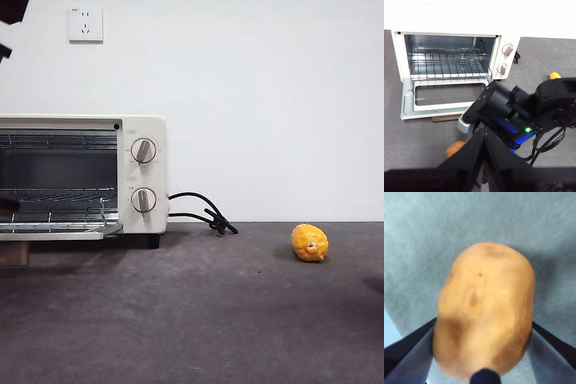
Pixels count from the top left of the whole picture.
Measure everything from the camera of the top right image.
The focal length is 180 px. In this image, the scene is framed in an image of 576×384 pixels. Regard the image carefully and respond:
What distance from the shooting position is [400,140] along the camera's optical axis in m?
0.468

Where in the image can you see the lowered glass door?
(442, 98)

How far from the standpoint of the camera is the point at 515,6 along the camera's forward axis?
89.0cm

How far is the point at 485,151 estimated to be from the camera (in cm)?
11.1

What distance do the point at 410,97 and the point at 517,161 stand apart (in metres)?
0.479

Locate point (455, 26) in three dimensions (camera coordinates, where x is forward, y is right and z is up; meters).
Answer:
(0.508, -0.068, 0.192)

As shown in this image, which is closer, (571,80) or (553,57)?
(571,80)

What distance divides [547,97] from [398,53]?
41.5 cm

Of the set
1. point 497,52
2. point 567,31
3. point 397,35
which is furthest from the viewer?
point 567,31

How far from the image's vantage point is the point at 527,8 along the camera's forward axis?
906mm

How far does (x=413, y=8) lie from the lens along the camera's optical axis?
0.554 meters

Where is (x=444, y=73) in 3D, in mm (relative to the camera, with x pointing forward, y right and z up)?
(629, -123, 79)

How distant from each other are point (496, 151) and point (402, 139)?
1.444 feet

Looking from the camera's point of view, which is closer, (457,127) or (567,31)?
(457,127)

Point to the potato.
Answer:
[455, 149]

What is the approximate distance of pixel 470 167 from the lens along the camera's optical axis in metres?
0.078

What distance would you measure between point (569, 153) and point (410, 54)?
58.3cm

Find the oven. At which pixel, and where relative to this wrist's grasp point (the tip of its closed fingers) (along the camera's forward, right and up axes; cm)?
(449,64), offset (54.6, -11.6, 14.5)

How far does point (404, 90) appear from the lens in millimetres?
529

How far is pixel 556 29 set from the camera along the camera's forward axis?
102.6cm
